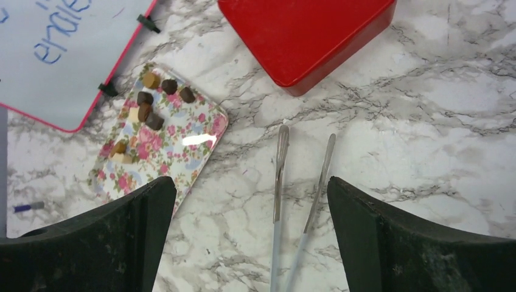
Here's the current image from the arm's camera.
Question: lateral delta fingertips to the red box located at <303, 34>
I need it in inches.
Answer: 2.5 inches to the right

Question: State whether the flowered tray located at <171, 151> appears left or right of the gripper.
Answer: left

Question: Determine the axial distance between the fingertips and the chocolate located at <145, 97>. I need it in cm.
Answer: 30.4 centimetres

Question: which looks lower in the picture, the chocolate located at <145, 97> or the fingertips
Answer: the fingertips

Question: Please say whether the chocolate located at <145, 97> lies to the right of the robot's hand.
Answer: no

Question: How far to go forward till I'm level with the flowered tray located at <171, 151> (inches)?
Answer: 8.8 inches

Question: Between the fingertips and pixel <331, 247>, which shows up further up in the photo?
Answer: the fingertips

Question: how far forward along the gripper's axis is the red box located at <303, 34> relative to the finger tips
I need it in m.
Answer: 0.247 metres

